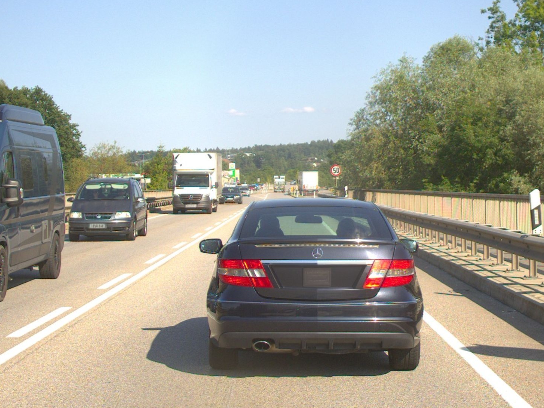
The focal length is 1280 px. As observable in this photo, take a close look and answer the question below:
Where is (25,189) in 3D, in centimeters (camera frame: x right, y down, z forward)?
(-324, -19, 1690)

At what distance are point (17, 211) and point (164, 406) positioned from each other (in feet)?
28.2

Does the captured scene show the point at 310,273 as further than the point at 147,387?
No

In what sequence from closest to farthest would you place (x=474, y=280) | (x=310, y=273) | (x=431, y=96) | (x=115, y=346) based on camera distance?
(x=310, y=273) → (x=115, y=346) → (x=474, y=280) → (x=431, y=96)

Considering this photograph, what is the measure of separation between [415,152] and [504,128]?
5.25 metres

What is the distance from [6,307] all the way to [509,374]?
759cm

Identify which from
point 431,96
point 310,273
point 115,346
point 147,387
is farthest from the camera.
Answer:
point 431,96

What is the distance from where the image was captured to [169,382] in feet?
32.1

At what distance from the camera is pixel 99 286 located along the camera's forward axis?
1892cm

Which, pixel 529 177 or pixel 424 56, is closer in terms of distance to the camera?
pixel 529 177

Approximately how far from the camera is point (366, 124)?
69.2m

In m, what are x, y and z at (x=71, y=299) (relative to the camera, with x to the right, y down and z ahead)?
(-2.63, 1.24, 16.83)

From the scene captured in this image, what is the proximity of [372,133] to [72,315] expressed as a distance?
54.5m

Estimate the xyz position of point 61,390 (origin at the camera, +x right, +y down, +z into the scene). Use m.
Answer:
(-1.56, 1.37, 9.50)

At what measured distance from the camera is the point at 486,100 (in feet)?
210

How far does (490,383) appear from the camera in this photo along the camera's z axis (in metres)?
9.68

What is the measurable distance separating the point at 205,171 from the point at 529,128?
1811 cm

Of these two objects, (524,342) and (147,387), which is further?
(524,342)

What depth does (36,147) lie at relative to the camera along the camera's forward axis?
723 inches

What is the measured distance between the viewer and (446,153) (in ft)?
193

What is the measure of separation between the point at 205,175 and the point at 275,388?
189 ft

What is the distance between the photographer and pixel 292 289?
29.8ft

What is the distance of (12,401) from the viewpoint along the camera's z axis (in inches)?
352
